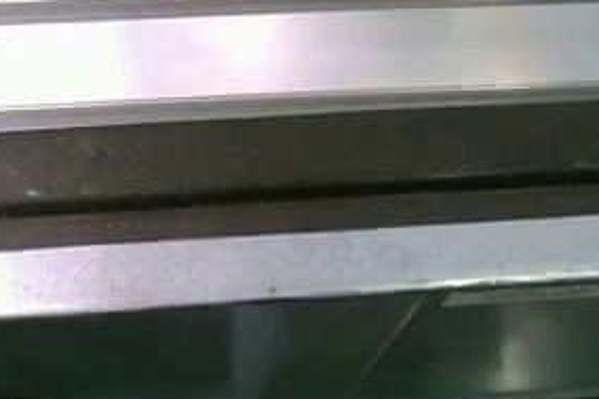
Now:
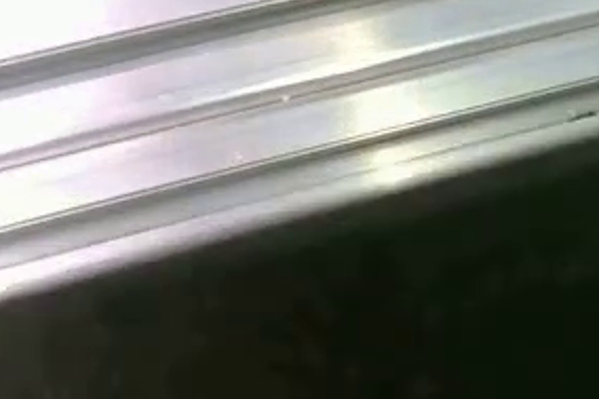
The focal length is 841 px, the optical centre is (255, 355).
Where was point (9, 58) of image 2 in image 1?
[240, 95]
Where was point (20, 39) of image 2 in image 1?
[250, 83]
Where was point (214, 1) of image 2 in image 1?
[397, 81]
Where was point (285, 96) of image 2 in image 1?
hidden
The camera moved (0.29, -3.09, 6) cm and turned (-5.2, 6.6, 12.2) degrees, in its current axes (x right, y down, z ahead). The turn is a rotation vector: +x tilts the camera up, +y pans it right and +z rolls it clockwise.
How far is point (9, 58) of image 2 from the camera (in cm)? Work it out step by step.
Match in image 1: (240, 95)
Lens distortion: small
Corrected for the turn = (240, 95) rotated by (5.2, -6.6, -12.2) degrees = (75, 25)
Parallax in x = 75 - 9 = 66 px
Pixels from centre = 75 - 255 = -180 px
Depth = (focal length * move right - pixels from centre * move ahead) / parallax = (841 * 0.29 - (-180) * 6) / 66 = (243.89 - (-1080)) / 66 = 1323.89 / 66 = 20.1 cm
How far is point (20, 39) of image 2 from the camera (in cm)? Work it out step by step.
Match in image 1: (250, 83)
Lens distortion: small
Corrected for the turn = (250, 83) rotated by (5.2, -6.6, -12.2) degrees = (83, 11)
Parallax in x = 83 - 20 = 63 px
Pixels from centre = 83 - 255 = -172 px
Depth = (focal length * move right - pixels from centre * move ahead) / parallax = (841 * 0.29 - (-172) * 6) / 63 = (243.89 - (-1032)) / 63 = 1275.89 / 63 = 20.3 cm
